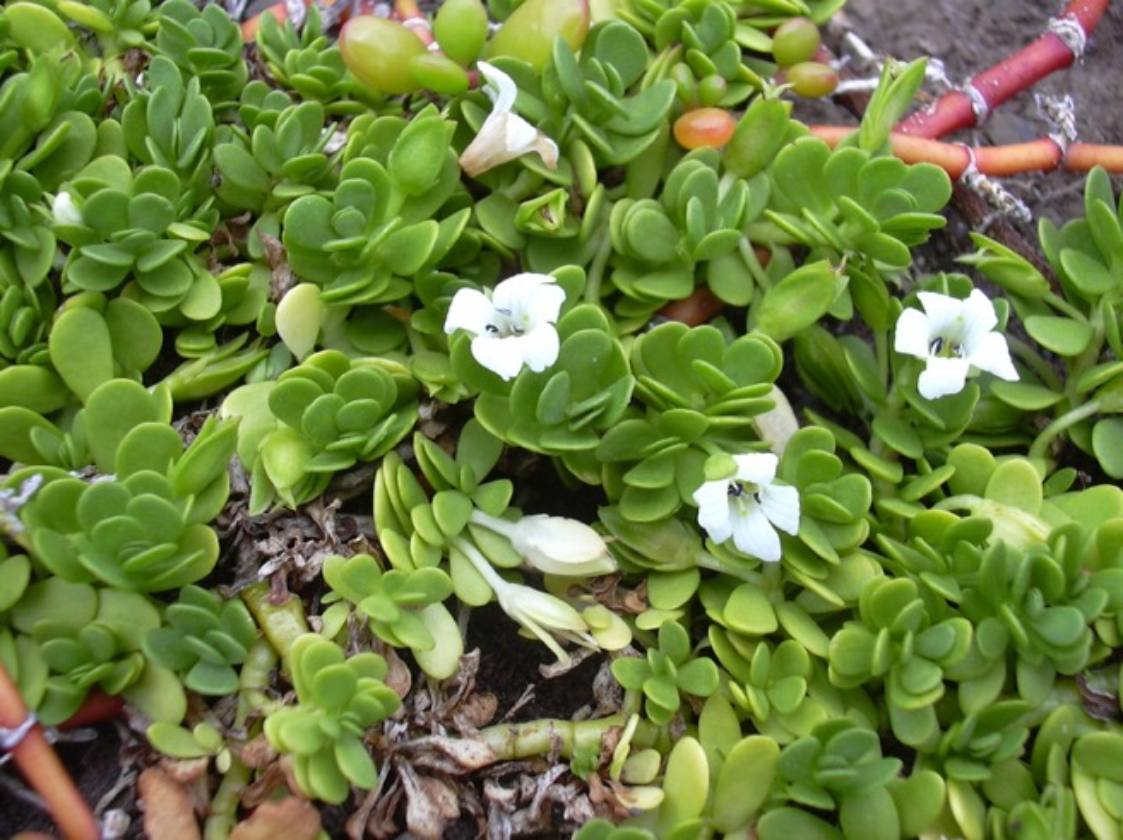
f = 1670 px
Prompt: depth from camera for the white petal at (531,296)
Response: 168 millimeters.

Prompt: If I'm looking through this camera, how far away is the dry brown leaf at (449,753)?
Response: 162 millimeters.

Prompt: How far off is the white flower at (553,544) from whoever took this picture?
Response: 169 millimeters.

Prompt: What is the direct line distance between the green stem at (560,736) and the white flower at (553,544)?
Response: 19 millimeters.

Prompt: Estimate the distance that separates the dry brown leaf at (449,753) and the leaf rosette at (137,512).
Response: 38 millimeters.

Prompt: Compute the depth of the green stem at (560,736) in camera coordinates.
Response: 166 millimeters.

